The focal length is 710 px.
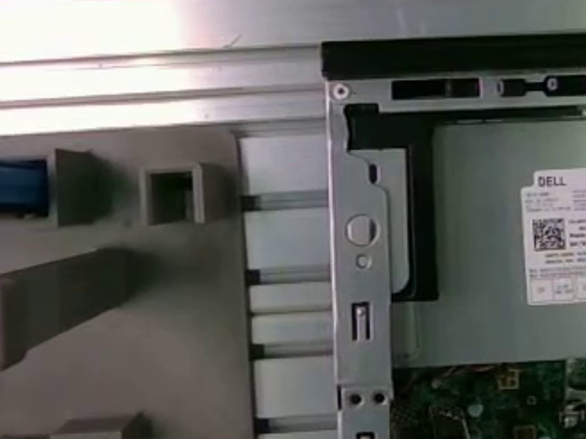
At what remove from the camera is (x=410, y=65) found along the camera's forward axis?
208 mm

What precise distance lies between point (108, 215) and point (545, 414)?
0.820 ft

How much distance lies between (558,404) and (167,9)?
0.960 feet

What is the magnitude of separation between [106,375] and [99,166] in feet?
0.360

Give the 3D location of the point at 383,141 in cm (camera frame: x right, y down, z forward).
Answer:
(2.7, -2.3, 20.9)

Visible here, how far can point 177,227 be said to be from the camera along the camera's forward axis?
0.386m

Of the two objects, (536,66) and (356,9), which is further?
(356,9)

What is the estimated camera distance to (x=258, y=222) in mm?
386

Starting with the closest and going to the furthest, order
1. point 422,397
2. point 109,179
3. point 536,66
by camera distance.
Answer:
point 536,66 < point 422,397 < point 109,179

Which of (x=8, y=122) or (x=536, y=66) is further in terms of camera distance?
(x=8, y=122)

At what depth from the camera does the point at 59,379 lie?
396mm

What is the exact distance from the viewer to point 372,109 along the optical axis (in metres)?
0.210

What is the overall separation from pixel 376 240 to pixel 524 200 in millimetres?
50

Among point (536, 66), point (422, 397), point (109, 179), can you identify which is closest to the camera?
point (536, 66)

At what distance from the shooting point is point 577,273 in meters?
0.216

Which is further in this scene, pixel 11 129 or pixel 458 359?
pixel 11 129

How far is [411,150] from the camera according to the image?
0.208 m

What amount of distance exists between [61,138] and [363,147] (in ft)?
0.770

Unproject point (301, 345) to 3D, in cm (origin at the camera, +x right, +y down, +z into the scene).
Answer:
(0.5, 6.7, 38.7)

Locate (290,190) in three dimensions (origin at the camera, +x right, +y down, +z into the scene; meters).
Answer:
(-0.001, -0.016, 0.384)

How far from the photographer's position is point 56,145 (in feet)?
1.289

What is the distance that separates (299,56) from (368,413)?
223 mm

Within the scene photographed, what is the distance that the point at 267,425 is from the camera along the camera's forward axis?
1.287 feet
